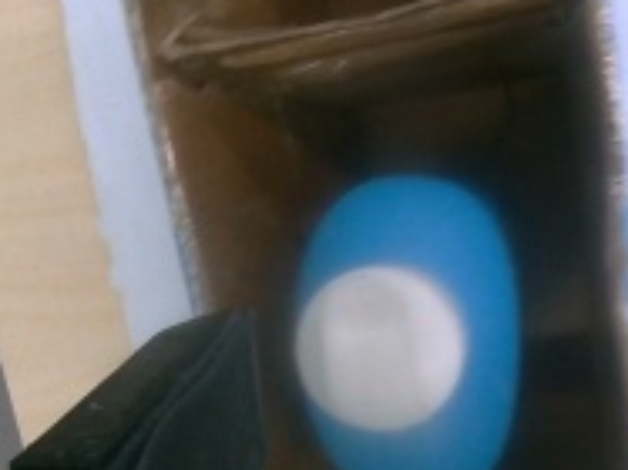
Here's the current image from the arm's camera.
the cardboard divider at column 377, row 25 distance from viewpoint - 18 cm.
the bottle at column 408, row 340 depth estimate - 14 cm.
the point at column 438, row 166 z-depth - 32 cm.
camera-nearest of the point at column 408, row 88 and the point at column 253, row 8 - The point at column 253, row 8.
